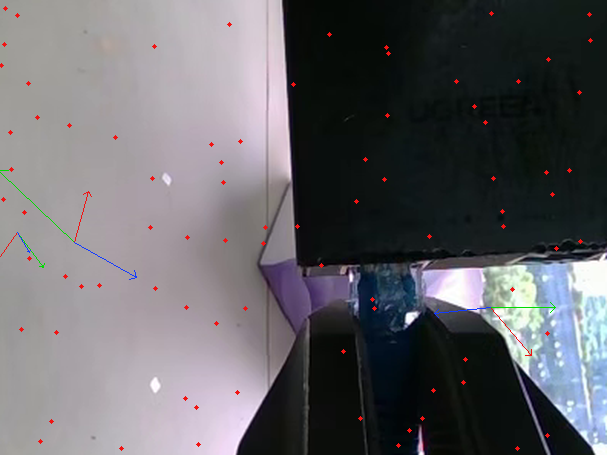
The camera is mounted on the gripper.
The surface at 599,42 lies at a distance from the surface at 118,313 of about 7.0 inches.
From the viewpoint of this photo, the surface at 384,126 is 3.2 inches away.
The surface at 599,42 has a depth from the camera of 3.3 inches.
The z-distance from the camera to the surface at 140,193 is 9.6 inches.
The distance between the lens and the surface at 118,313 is 8.4 inches.
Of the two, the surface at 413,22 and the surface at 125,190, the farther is the surface at 125,190.
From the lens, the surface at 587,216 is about 3.1 inches away.
